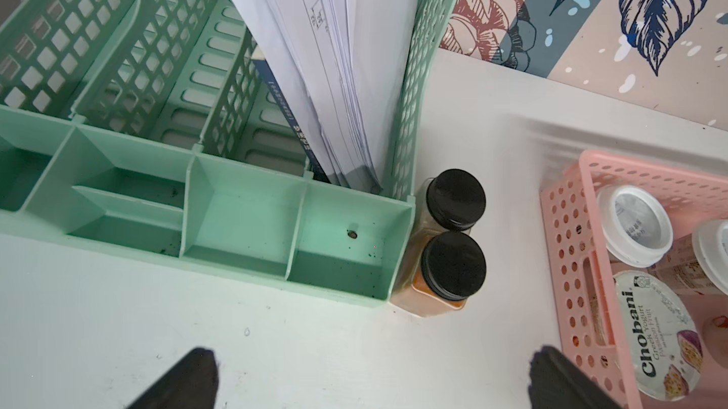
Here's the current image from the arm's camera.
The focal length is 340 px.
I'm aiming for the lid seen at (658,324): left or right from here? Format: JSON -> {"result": "right"}
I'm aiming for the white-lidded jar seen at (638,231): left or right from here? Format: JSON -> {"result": "right"}
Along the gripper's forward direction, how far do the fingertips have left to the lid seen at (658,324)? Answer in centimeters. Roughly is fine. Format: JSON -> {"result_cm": 14}
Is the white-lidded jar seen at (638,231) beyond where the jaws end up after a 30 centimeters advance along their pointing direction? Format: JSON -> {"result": false}
